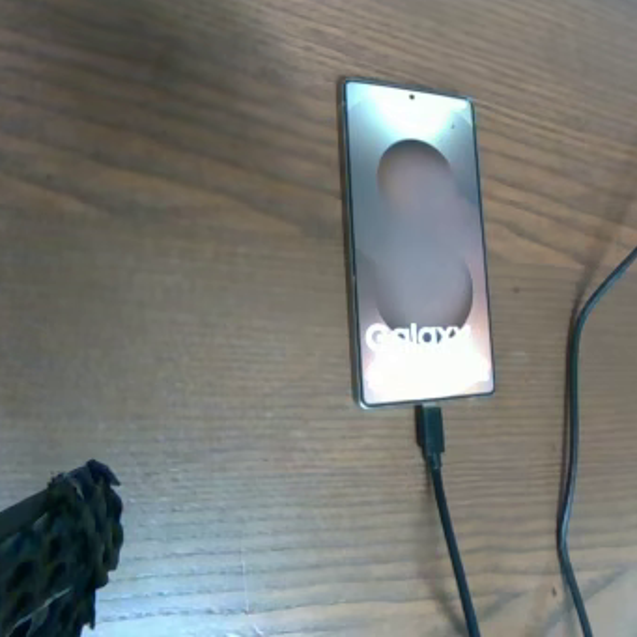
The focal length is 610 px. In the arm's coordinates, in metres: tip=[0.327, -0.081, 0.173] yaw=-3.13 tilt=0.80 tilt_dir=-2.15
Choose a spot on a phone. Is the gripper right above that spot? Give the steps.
Phone: at (411, 163)
Going straight down, the gripper lands at: (188, 451)
Error right in the picture ≈ 0.098 m
Error up in the picture ≈ 0.144 m
Picture right, in the arm's axes = (cos(yaw), sin(yaw)) = (cos(-3.13), sin(-3.13)) = (-1.000, -0.012)
Picture up, in the arm's axes = (-sin(yaw), cos(yaw)) = (0.012, -1.000)
Move = error right × picture right + error up × picture up = 0.098 × (-1.000, -0.012) + 0.144 × (0.012, -1.000) = (-0.096, -0.145) m
Target = tip + move = (0.327, -0.081) + (-0.096, -0.145) = (0.231, -0.226) m
Distance to move = √((-0.096)² + (-0.145)²) = 0.174 m
Lined up (within 0.02 m)? 0.174 ≥ 0.02, so no
